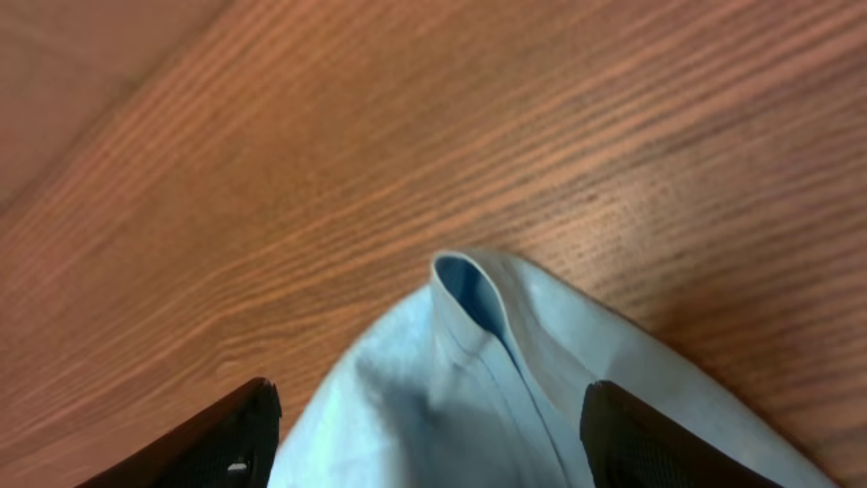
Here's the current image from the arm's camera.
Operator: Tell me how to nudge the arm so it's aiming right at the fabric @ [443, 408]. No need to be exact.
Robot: right: 5mm and down: 46mm
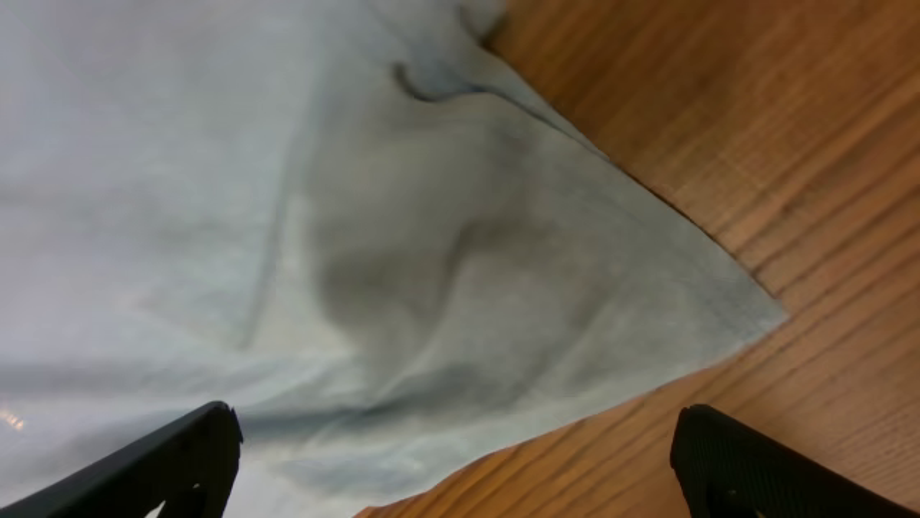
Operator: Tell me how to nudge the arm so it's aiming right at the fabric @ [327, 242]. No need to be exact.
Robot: left: 45mm and up: 9mm
